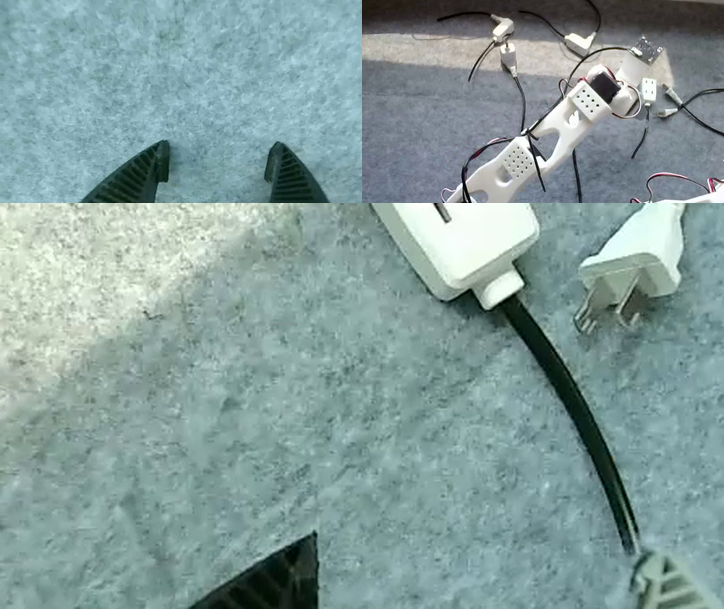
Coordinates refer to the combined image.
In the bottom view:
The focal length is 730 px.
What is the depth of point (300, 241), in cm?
19.0
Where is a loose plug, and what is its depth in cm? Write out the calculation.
Pixel: (631, 264)
Edges: (618, 231), (677, 285)
Size in the image = sqrt((677 - 618)**2 + (285 - 231)**2) = 80 px
Real size ~ 2.1 cm
Distance from the camera = focal length * real size / size in the image = 730 * 2.1 / 80 = 19.2 cm
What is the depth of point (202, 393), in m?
0.187
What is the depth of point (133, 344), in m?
0.187
